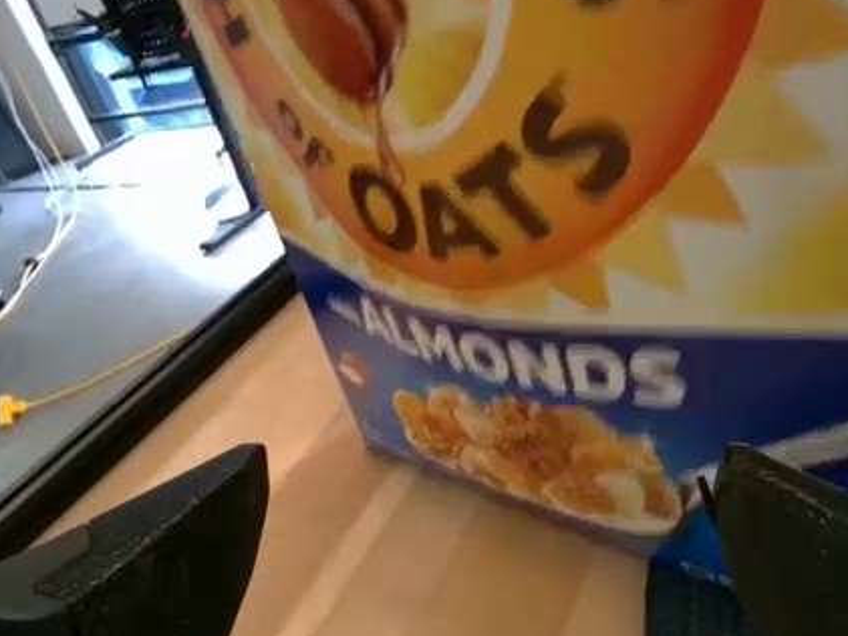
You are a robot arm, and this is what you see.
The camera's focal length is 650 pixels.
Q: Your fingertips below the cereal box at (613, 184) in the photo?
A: yes
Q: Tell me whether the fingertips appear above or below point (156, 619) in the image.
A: above
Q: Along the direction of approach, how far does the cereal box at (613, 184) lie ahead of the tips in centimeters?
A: 4.8
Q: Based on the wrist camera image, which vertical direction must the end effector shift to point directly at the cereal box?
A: up
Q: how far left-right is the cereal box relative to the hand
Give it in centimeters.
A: 3.1 right
